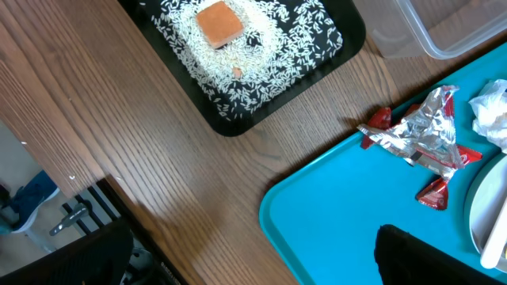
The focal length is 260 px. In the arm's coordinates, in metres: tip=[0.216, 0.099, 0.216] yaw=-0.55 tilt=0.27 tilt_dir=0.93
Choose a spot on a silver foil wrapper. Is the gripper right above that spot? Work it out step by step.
Silver foil wrapper: pixel (420, 139)
Going straight down, the gripper lands at: (248, 137)
Error right in the image ≈ 0.192 m
Error up in the image ≈ 0.003 m
Image right, in the arm's axes = (cos(yaw), sin(yaw)) = (cos(-0.55), sin(-0.55)) = (0.853, -0.523)
Image up, in the arm's axes = (-sin(yaw), cos(yaw)) = (0.523, 0.853)
Move = error right × image right + error up × image up = 0.192 × (0.853, -0.523) + 0.003 × (0.523, 0.853) = (0.165, -0.098) m
Target = tip + move = (0.216, 0.099) + (0.165, -0.098) = (0.381, 0.001) m
Distance to move = √(0.165² + (-0.098)²) = 0.192 m
Lined up (within 0.02 m)? 0.192 ≥ 0.02, so no
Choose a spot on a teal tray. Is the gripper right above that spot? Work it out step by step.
Teal tray: pixel (347, 195)
Going straight down, the gripper lands at: (248, 137)
Error right in the image ≈ 0.126 m
Error up in the image ≈ -0.074 m
Image right, in the arm's axes = (cos(yaw), sin(yaw)) = (cos(-0.55), sin(-0.55)) = (0.853, -0.523)
Image up, in the arm's axes = (-sin(yaw), cos(yaw)) = (0.523, 0.853)
Move = error right × image right + error up × image up = 0.126 × (0.853, -0.523) + (-0.074) × (0.523, 0.853) = (0.069, -0.129) m
Target = tip + move = (0.216, 0.099) + (0.069, -0.129) = (0.285, -0.030) m
Distance to move = √(0.069² + (-0.129)²) = 0.146 m
Lined up (within 0.02 m)? 0.146 ≥ 0.02, so no
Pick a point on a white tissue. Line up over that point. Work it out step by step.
White tissue: pixel (488, 104)
Going straight down, the gripper lands at: (248, 137)
Error right in the image ≈ 0.267 m
Error up in the image ≈ 0.043 m
Image right, in the arm's axes = (cos(yaw), sin(yaw)) = (cos(-0.55), sin(-0.55)) = (0.853, -0.523)
Image up, in the arm's axes = (-sin(yaw), cos(yaw)) = (0.523, 0.853)
Move = error right × image right + error up × image up = 0.267 × (0.853, -0.523) + 0.043 × (0.523, 0.853) = (0.250, -0.103) m
Target = tip + move = (0.216, 0.099) + (0.250, -0.103) = (0.466, -0.004) m
Distance to move = √(0.250² + (-0.103)²) = 0.270 m
Lined up before the move (within 0.02 m)? 0.270 ≥ 0.02, so no
